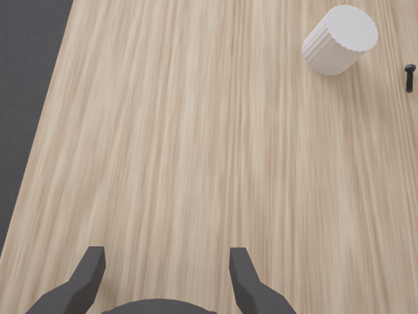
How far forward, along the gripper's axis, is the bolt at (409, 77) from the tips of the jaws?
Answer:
99 millimeters
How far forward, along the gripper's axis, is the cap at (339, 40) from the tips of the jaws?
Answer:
75 millimeters
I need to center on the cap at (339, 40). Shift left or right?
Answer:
Right
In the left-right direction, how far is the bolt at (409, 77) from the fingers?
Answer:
178 millimeters to the right
